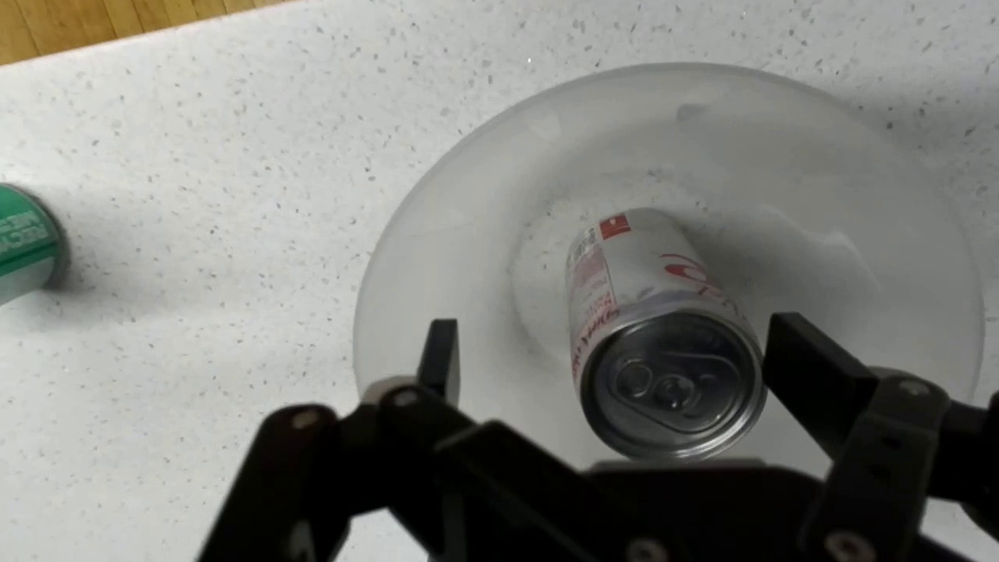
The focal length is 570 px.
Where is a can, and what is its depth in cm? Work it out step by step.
Position in the image: (667, 377)
Endpoints: (571, 364), (740, 311)
Apparent size = √((740 - 571)² + (364 - 311)²) = 177 px
Physical size ≈ 5.5 cm
Distance from the camera = focal length · physical size / apparent size = 570 · 5.5 / 177 = 17.7 cm
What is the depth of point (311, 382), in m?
0.309
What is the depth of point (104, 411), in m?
0.330
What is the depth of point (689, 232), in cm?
25.9
